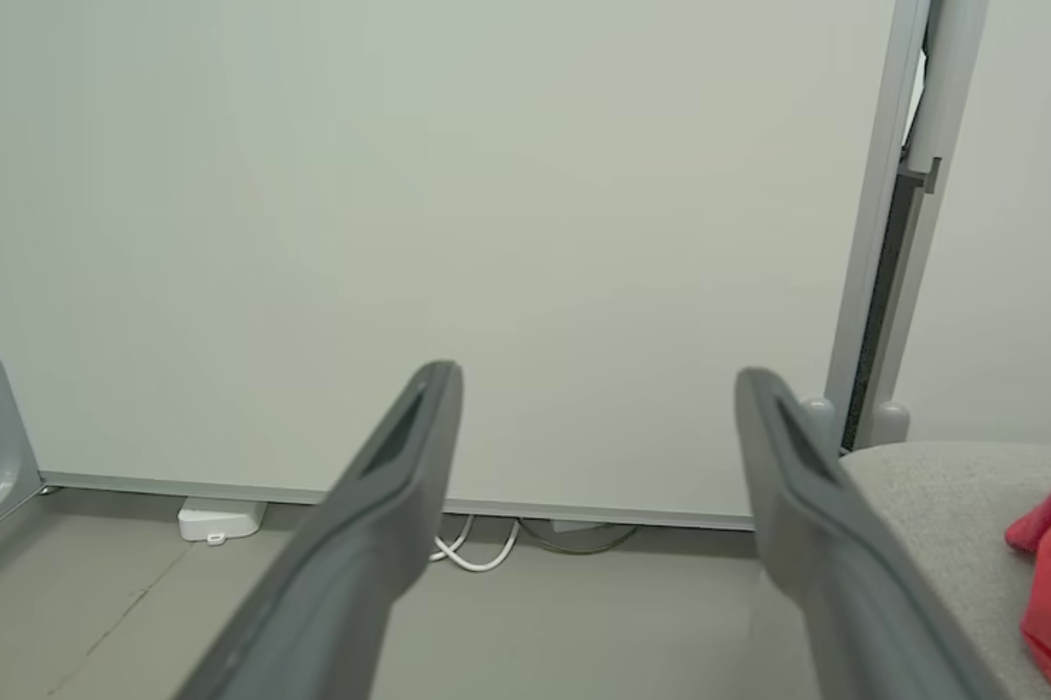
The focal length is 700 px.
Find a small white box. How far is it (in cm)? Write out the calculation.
Location: (215, 520)
Endpoints: (178, 518), (258, 525)
Apparent size = sqrt((258 - 178)^2 + (525 - 518)^2) = 80 px
Physical size: about 9.7 cm
Distance from the camera = focal length * physical size / apparent size = 700 * 9.7 / 80 = 84.9 cm
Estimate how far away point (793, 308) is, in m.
0.71
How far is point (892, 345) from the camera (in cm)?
72.0
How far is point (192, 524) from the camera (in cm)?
85.6
